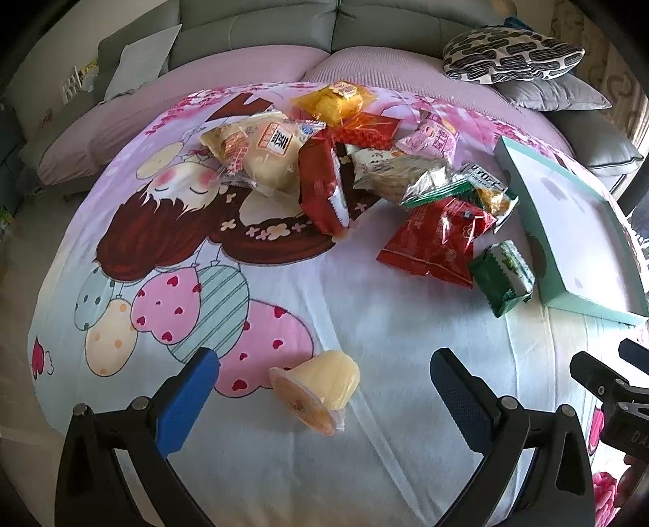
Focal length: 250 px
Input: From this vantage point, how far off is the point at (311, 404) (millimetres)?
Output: About 107 millimetres
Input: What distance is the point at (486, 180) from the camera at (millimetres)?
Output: About 188 millimetres
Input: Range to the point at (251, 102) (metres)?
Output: About 0.292 metres
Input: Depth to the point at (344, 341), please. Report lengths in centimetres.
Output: About 15.0 centimetres
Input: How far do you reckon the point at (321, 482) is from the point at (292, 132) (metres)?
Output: About 0.257 metres
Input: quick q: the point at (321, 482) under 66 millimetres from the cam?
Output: No
